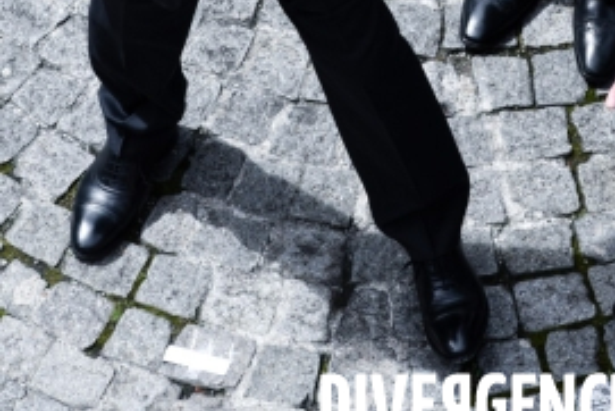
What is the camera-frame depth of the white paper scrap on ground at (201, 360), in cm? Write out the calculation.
Edge pixels: (162, 357), (230, 366)
True span across the view ≈ 18.1 cm
Span in the image = √((230 − 162)² + (366 − 357)²) = 69 px
Focal length ≈ 4120 px
Distance = focal length × true span ÷ span in the image = 4120 × 18.1 ÷ 69 = 1080.8 cm
